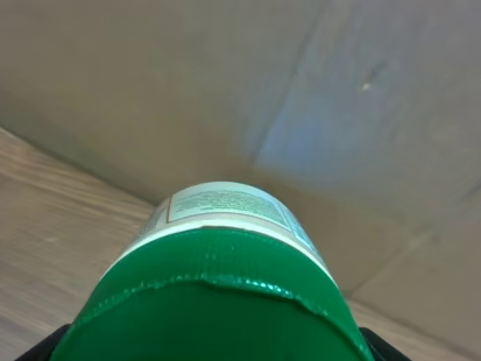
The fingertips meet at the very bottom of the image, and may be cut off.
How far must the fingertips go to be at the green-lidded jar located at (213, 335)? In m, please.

About 0.033m.

